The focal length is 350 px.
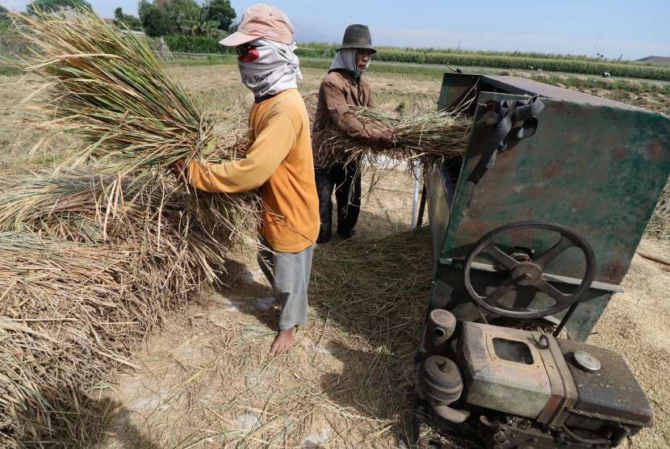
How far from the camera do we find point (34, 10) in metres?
1.76

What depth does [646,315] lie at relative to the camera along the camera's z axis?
9.78 feet

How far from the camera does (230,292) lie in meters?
3.07

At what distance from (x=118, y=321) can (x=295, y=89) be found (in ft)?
5.51

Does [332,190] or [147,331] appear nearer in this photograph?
[147,331]

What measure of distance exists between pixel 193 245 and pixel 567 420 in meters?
2.25

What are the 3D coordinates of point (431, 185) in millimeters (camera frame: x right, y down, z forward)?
(932, -378, 3426)

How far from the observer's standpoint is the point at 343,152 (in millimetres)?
3039

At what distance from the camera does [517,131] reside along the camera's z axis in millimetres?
1648

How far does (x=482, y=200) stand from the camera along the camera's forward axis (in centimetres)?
186

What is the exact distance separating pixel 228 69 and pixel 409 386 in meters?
20.0

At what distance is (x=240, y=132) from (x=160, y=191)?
0.67m

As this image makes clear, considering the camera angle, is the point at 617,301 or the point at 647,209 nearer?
the point at 647,209

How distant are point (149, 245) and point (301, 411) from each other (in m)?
1.36

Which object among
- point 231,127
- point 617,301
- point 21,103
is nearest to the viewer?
point 21,103

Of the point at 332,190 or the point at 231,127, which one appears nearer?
the point at 231,127

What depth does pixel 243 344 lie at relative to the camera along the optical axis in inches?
99.5

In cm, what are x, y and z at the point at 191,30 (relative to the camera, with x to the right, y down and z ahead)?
(-1871, -2535, 4628)

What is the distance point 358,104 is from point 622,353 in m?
2.82

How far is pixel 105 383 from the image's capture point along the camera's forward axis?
212 cm

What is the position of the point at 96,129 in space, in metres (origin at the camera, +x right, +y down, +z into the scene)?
(-1.22, -0.49, 1.81)

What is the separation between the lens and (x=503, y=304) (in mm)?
2068

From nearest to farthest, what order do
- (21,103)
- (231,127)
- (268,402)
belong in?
(21,103) → (268,402) → (231,127)
